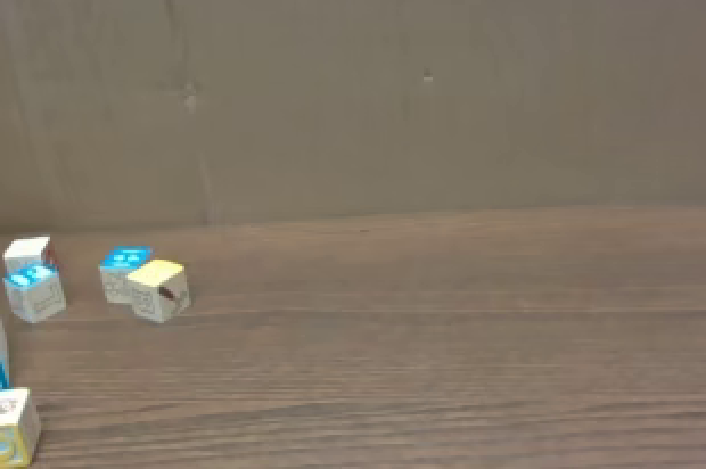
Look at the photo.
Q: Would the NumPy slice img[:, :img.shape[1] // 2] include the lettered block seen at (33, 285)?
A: yes
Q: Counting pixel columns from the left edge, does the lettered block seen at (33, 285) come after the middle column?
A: no
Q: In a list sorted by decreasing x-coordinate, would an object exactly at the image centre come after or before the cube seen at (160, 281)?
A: before
